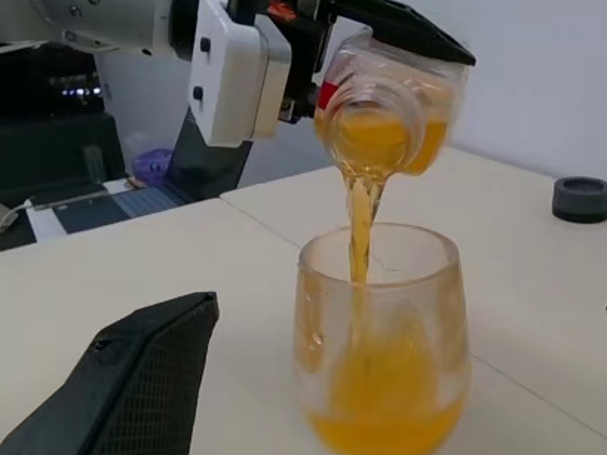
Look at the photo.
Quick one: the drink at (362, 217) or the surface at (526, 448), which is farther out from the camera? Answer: The surface at (526, 448)
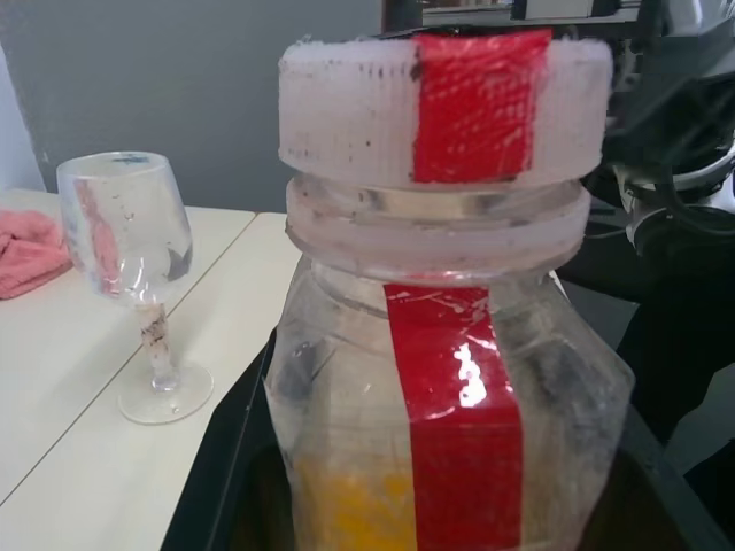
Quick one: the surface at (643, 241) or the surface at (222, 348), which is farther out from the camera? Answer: The surface at (222, 348)
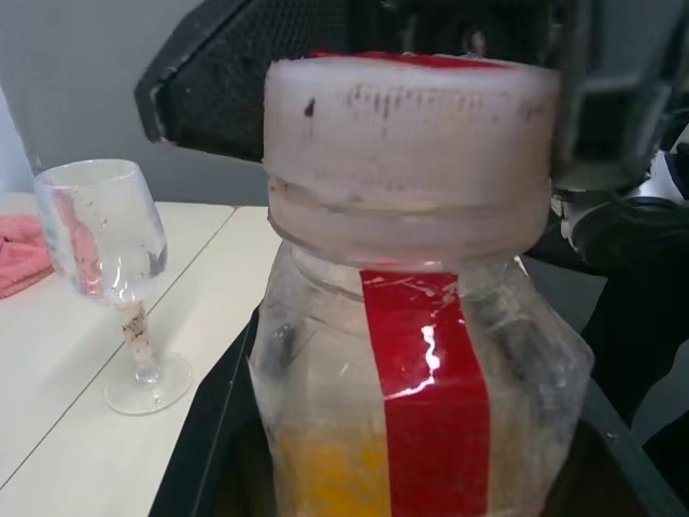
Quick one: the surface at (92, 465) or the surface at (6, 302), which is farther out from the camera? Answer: The surface at (6, 302)
